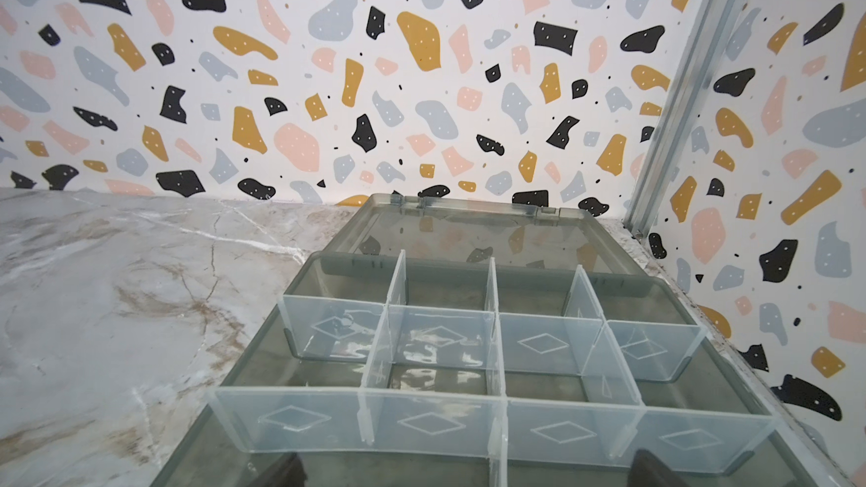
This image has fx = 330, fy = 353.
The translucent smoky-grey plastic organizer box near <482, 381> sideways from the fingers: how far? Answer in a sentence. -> To line the gripper up with the translucent smoky-grey plastic organizer box near <482, 381>, it needs to move 1.3 cm to the right.
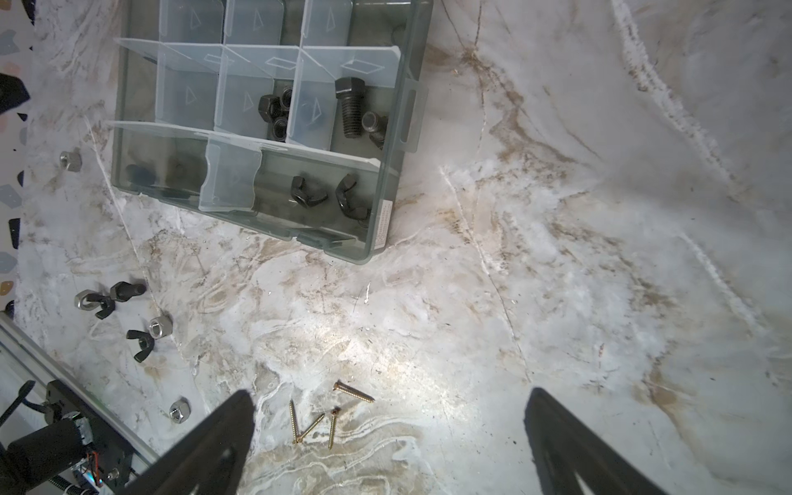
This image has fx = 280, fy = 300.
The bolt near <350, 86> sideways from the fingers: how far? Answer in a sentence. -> To line the gripper up with the bolt near <350, 86>, it needs to move 2.8 cm to the left.
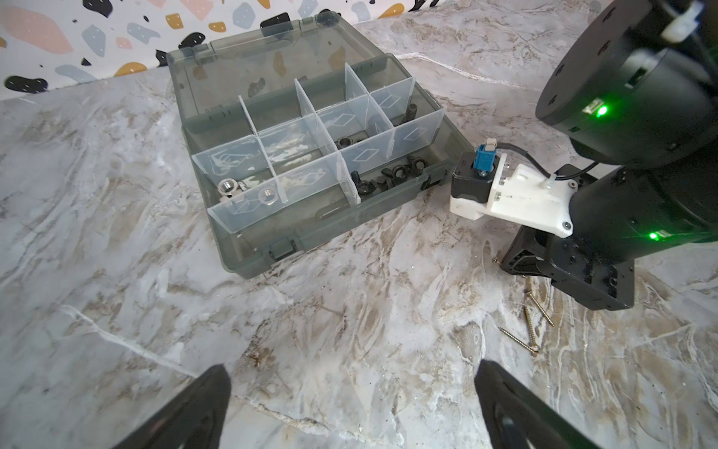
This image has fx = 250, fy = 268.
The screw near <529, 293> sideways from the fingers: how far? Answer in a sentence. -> To line the gripper up with the screw near <529, 293>, it needs to move 19.6 cm to the right.
